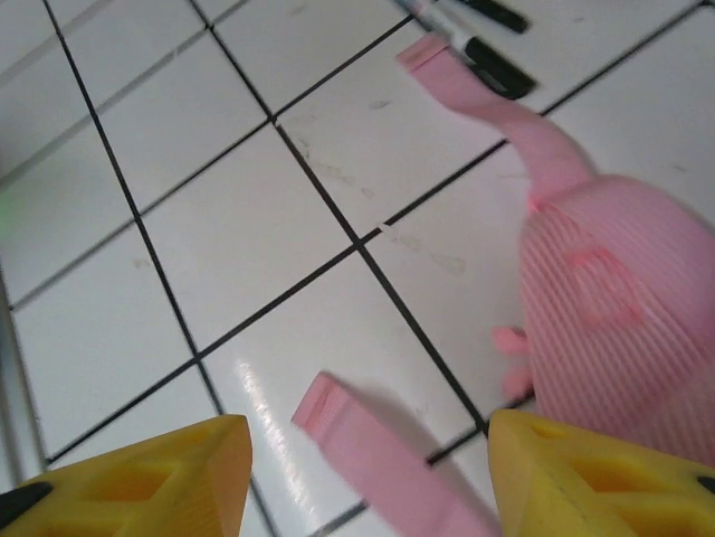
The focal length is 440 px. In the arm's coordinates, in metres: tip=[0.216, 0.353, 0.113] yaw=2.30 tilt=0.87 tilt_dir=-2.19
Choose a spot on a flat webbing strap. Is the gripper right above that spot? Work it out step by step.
Flat webbing strap: at (385, 453)
Going straight down, the gripper lands at: (426, 441)
Error right in the picture ≈ -0.017 m
Error up in the picture ≈ -0.005 m
Picture right, in the arm's axes = (cos(yaw), sin(yaw)) = (cos(2.30), sin(2.30)) = (-0.666, 0.746)
Picture up, in the arm's axes = (-sin(yaw), cos(yaw)) = (-0.746, -0.666)
Move = error right × picture right + error up × picture up = -0.017 × (-0.666, 0.746) + (-0.005) × (-0.746, -0.666) = (0.015, -0.009) m
New position = tip + move = (0.216, 0.353) + (0.015, -0.009) = (0.231, 0.344) m
Length of the move = √(0.015² + (-0.009)²) = 0.017 m
Lined up (within 0.02 m)? 0.017 < 0.02, so yes
